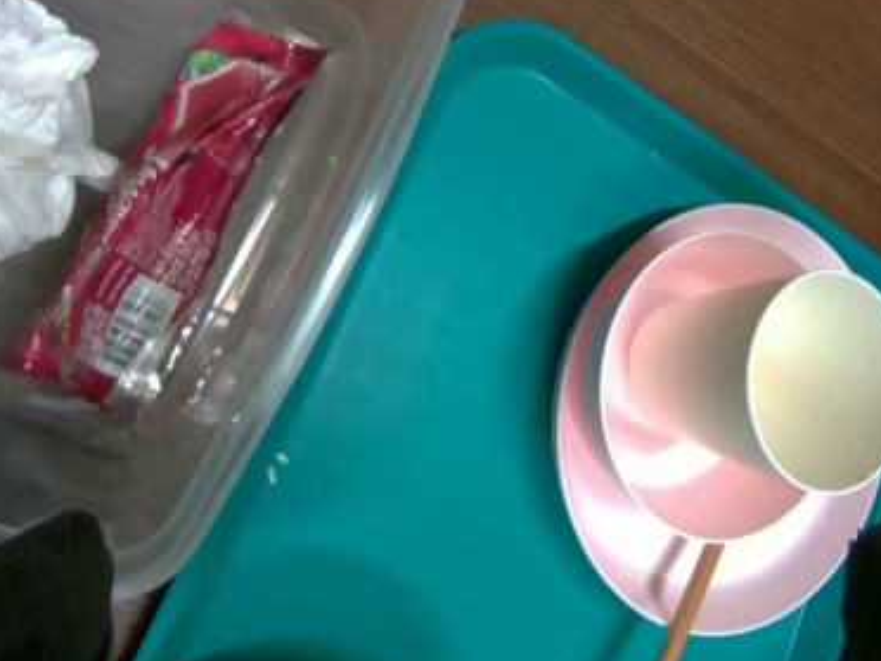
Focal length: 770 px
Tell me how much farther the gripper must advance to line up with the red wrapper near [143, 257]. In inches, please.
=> Looks like 5.9 in.
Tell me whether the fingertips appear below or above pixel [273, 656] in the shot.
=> The fingertips appear above pixel [273, 656] in the shot.
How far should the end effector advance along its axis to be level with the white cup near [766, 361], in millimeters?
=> Estimated 146 mm.
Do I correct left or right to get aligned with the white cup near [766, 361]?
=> The answer is right.
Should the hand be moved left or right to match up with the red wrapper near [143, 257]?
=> That's left.
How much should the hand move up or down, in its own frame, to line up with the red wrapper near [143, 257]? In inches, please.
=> It's 1.1 in down.
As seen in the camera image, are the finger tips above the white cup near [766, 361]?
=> No.
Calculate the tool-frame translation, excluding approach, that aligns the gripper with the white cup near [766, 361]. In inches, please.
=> Shift 3.7 in right and 2.5 in down.
